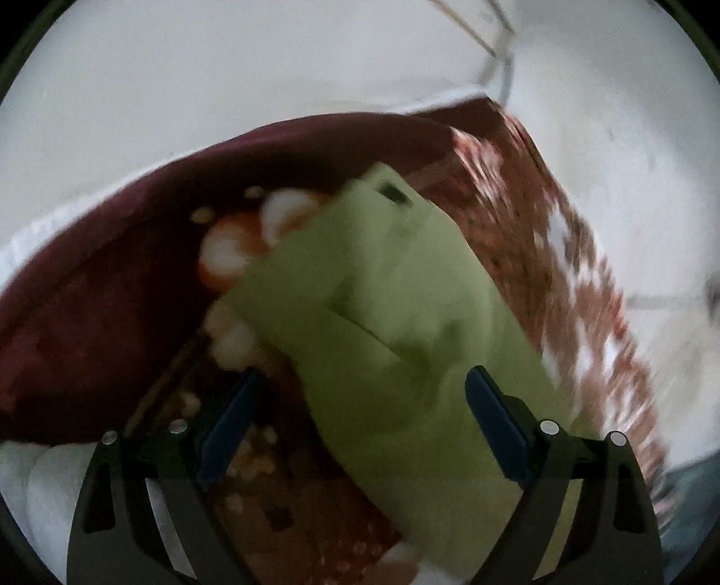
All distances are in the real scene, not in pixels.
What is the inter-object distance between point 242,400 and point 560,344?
34.7 centimetres

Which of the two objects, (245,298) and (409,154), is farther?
(409,154)

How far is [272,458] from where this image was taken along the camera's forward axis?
9.7cm

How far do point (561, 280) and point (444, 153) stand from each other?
0.924 ft

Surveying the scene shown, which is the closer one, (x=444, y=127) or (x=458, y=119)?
(x=444, y=127)

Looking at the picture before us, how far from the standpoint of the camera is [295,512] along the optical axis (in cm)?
9.0

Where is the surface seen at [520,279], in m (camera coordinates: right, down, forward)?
(0.158, -0.017, 0.250)

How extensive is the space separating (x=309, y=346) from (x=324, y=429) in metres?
0.038

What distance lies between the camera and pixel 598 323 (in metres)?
0.409

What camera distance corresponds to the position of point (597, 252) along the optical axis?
49.3 cm

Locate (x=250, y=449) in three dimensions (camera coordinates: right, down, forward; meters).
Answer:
(-0.048, 0.064, 0.095)

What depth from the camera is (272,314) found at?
108mm

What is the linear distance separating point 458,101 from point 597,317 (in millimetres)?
481

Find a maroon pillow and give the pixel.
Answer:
(113,288)

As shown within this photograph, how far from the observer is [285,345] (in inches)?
4.39

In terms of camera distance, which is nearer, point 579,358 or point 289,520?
point 289,520

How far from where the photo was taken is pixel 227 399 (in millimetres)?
82

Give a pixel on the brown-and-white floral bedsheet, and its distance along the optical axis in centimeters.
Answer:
(540,252), 31.1 centimeters

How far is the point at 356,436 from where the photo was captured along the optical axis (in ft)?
0.356
